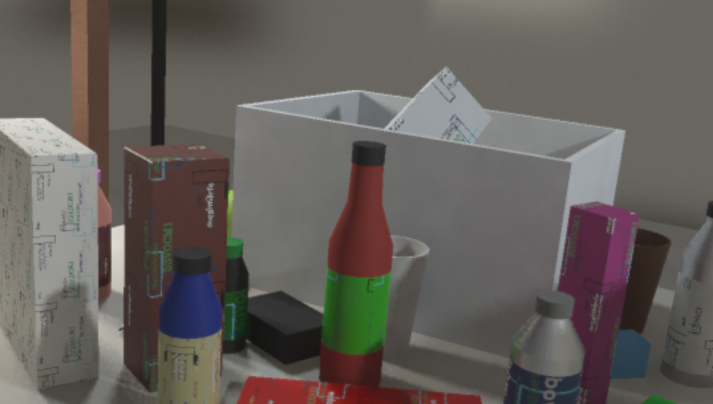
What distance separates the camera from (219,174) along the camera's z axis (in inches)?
27.96

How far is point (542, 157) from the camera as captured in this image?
791 mm

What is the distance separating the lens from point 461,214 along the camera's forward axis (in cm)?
84.4

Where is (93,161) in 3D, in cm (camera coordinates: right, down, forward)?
(-22.2, -3.4, 69.4)

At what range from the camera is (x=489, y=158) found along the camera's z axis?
32.19 inches

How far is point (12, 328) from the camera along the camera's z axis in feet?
2.582

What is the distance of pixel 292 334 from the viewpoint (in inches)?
31.18

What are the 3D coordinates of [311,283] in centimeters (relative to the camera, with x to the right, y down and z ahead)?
(-5.3, 9.6, 95.1)

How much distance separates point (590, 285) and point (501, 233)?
0.532 ft

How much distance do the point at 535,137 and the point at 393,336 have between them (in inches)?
16.05

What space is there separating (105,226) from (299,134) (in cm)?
23.8

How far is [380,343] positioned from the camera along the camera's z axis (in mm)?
751

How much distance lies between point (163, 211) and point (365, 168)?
0.578 ft

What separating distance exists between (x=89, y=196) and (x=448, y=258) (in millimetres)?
369

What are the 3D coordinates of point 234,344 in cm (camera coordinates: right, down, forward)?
(-12.2, 14.3, 81.2)

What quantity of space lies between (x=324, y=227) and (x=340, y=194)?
1.82 inches

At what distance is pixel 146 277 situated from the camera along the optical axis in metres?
0.705

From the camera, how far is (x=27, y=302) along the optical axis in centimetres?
72.3
